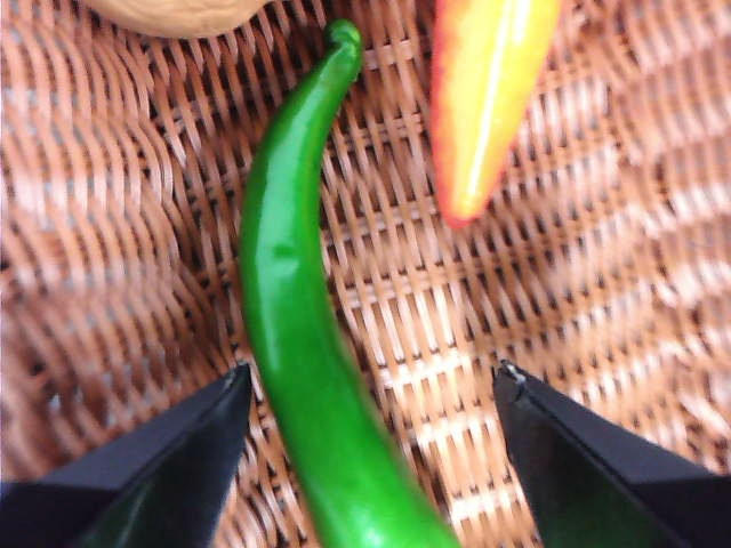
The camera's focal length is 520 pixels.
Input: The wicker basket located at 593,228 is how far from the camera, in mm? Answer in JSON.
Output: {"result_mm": 168}
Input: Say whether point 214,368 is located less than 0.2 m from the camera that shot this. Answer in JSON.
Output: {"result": true}
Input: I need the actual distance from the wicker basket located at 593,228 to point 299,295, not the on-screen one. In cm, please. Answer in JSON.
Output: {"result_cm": 9.9}
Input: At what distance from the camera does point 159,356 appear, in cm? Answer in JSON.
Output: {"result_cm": 13.5}
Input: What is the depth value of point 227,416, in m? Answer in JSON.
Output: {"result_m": 0.113}
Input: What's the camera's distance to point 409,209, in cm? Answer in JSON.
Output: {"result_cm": 16.4}
